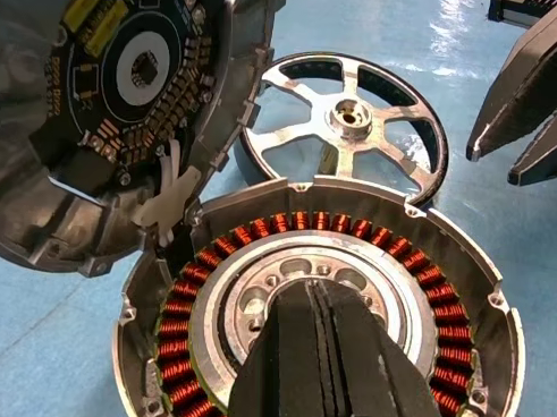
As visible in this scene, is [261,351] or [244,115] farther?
[244,115]

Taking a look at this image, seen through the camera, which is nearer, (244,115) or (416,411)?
(416,411)

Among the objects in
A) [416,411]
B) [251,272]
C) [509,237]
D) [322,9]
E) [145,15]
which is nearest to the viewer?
[416,411]

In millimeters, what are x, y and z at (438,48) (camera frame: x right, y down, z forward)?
(97, -97, 281)

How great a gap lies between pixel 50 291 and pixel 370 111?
0.131 m

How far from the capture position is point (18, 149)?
73 millimetres

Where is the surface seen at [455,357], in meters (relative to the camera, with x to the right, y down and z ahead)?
(0.041, 0.035, 0.103)

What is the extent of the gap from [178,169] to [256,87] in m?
0.036

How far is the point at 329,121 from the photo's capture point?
0.166 meters

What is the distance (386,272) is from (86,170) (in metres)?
0.077

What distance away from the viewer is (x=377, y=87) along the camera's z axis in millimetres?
197

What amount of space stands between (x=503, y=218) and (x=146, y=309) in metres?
0.137

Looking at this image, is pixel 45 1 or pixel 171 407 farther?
pixel 171 407

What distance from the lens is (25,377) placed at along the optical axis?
129 mm

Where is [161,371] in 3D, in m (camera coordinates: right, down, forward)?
(-0.028, 0.039, 0.103)

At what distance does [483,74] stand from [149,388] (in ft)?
0.795

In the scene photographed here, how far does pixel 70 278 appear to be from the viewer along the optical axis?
0.156m

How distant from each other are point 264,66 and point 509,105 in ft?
0.269

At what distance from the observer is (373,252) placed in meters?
0.125

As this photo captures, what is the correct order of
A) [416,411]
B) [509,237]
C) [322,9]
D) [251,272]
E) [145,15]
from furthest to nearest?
[322,9]
[509,237]
[251,272]
[145,15]
[416,411]

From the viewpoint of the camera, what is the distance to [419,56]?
0.891ft

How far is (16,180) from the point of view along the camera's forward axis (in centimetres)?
7.5

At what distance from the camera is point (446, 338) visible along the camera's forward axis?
107mm
